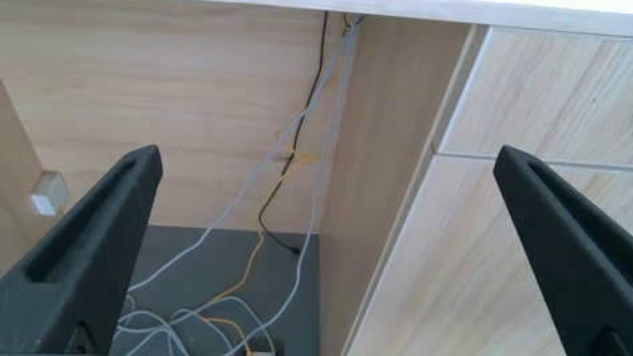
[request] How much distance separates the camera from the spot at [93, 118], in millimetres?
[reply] 1001 millimetres
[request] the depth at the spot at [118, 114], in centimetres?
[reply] 99.5 centimetres
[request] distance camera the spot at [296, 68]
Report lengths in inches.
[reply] 35.8 inches
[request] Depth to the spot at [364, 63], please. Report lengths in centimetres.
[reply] 75.3 centimetres
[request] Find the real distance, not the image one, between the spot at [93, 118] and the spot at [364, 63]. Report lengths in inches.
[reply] 25.4 inches
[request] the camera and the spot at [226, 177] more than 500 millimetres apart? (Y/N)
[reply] Y
